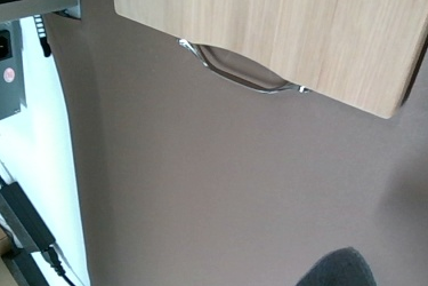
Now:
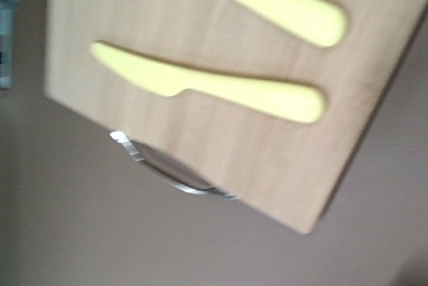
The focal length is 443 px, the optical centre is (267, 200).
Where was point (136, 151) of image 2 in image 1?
[203, 59]
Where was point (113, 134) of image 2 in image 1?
[182, 43]
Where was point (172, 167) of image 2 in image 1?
[241, 69]
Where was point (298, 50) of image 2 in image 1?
out of view
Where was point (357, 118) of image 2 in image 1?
out of view
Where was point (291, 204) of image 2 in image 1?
[370, 85]
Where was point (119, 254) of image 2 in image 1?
[198, 178]
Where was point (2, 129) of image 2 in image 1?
[82, 64]
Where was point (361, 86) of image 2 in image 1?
out of view
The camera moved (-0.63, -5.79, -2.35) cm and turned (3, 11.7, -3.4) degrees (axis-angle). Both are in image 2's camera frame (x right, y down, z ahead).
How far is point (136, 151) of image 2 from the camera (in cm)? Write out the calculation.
Match in image 1: (203, 59)
Lens distortion: small
Without the rotation = (203, 59) rotated by (-3, -11.7, 3.4) degrees = (117, 71)
Shift in y = 71 − 151 = -80 px
Pixels from centre = 71 − 200 = -129 px
Depth = (focal length × move down − pixels from centre × move ahead) / shift = (443 × (-5.79) − (-129) × (-2.35)) / (-80) = (-2564.97 − 303.15) / (-80) = -2868.12 / (-80) = 35.9 cm
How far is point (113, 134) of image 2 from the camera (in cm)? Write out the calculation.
Match in image 1: (182, 43)
Lens distortion: small
Without the rotation = (182, 43) rotated by (-3, -11.7, 3.4) degrees = (95, 52)
Shift in y = 52 − 134 = -82 px
Pixels from centre = 52 − 200 = -148 px
Depth = (focal length × move down − pixels from centre × move ahead) / shift = (443 × (-5.79) − (-148) × (-2.35)) / (-82) = (-2564.97 − 347.8) / (-82) = -2912.77 / (-82) = 35.5 cm
